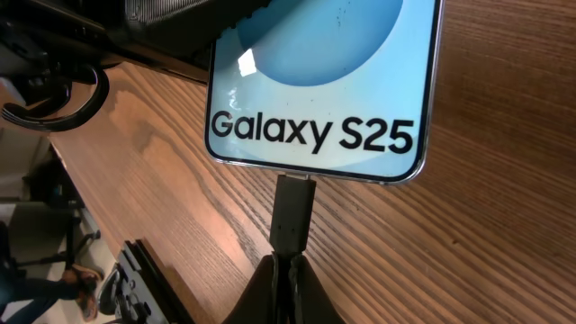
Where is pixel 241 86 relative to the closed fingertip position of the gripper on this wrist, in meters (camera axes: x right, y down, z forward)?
(-0.014, -0.059, 0.001)

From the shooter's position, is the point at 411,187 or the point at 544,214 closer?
the point at 544,214

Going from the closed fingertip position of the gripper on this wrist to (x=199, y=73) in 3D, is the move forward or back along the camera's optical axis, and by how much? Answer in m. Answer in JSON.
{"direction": "forward", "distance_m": 0.028}

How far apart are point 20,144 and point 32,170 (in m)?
0.163

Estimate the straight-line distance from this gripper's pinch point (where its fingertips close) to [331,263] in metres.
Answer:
0.134

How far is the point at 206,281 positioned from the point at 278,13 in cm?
26.8

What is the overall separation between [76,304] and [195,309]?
194.6 cm

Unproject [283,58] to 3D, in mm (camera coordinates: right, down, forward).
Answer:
(0, -32, 90)

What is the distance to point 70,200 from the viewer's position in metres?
1.709

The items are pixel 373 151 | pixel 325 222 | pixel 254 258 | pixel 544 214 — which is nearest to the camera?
pixel 373 151

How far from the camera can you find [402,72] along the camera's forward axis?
7.6 cm

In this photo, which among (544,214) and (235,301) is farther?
(235,301)

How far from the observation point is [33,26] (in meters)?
0.085

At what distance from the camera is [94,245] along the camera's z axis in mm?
1864

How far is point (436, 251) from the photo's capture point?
0.180m

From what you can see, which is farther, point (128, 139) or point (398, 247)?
point (128, 139)

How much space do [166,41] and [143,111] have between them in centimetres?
33.2

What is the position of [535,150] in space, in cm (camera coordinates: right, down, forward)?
(13.8, -0.6, 15.9)

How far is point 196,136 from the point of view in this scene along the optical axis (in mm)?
322

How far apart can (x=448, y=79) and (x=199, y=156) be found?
241 millimetres

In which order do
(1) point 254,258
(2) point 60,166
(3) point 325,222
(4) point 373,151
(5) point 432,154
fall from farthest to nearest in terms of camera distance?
1. (2) point 60,166
2. (1) point 254,258
3. (3) point 325,222
4. (5) point 432,154
5. (4) point 373,151

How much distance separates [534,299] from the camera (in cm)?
15.3

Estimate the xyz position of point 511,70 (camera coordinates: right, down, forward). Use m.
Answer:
(0.133, -0.053, 0.169)

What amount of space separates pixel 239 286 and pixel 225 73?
8.65 inches

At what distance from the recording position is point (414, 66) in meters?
0.074

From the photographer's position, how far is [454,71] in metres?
0.186

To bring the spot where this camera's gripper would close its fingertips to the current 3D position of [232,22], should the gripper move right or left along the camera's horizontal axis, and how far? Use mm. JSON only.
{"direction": "left", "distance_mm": 17}
